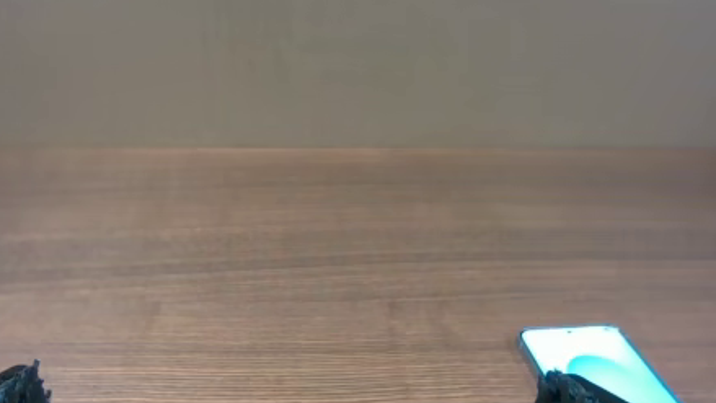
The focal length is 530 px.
Checking: how far is the point at (243, 93) from my camera right now?
=> 588 millimetres.
Which is further off, the point at (666, 263) or the point at (576, 2)?
=> The point at (576, 2).
How far from the camera would you say the point at (447, 341) is?
=> 361 millimetres.
Please give distance of the point at (310, 279) from the point at (638, 330).
=> 234 millimetres.
Work out how far the point at (310, 279) is from the camera's viewpoint.
=> 408 millimetres.
How far off is the point at (196, 294) from whoever took this picture?
=> 381 millimetres.
